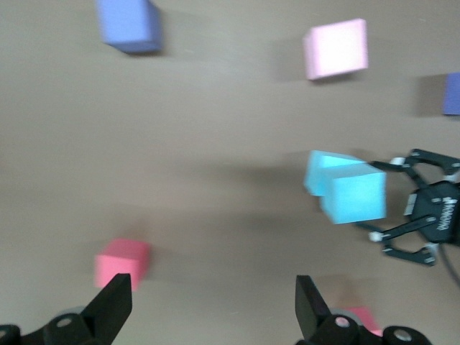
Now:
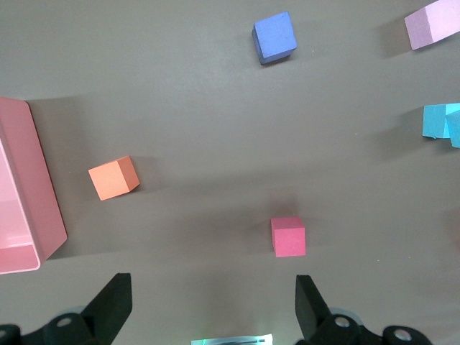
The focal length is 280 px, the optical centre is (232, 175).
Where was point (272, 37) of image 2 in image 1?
[119, 19]
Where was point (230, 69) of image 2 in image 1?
[87, 50]
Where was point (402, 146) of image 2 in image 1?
[281, 190]
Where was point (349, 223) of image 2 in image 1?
[207, 264]
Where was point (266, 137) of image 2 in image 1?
[121, 143]
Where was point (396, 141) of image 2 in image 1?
[274, 183]
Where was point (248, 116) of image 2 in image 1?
[102, 113]
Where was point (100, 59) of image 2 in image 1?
out of view
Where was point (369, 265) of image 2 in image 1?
[224, 315]
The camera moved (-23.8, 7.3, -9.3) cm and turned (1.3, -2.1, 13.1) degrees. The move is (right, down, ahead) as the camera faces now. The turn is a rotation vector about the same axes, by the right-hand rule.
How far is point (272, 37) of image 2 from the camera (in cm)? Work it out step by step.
Match in image 1: (119, 19)
Lens distortion: small
Corrected for the turn = (119, 19) rotated by (-1.3, 2.1, -13.1) degrees = (101, 57)
Shift in x = 101 - 272 = -171 px
Pixels from centre = 101 - 232 = -131 px
Depth = (focal length * move right - pixels from centre * move ahead) / shift = (280 * (-23.8) - (-131) * (-9.3)) / (-171) = (-6664 - 1218.3) / (-171) = -7882.3 / (-171) = 46.1 cm
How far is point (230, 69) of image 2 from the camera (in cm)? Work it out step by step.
Match in image 1: (87, 50)
Lens distortion: small
Corrected for the turn = (87, 50) rotated by (-1.3, 2.1, -13.1) degrees = (78, 94)
Shift in x = 78 - 230 = -152 px
Pixels from centre = 78 - 232 = -154 px
Depth = (focal length * move right - pixels from centre * move ahead) / shift = (280 * (-23.8) - (-154) * (-9.3)) / (-152) = (-6664 - 1432.2) / (-152) = -8096.2 / (-152) = 53.3 cm
